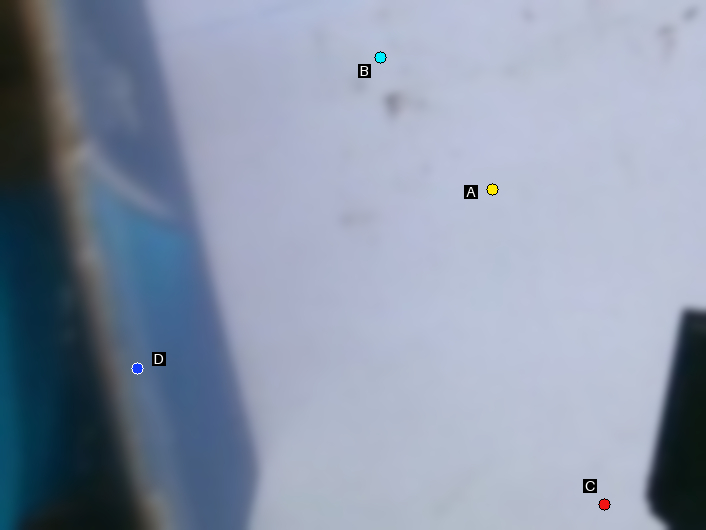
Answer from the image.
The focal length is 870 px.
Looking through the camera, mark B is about 306 mm away.
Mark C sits 325 mm from the camera.
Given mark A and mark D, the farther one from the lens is mark A.
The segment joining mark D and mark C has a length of 227 mm.
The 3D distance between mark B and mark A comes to 59 mm.
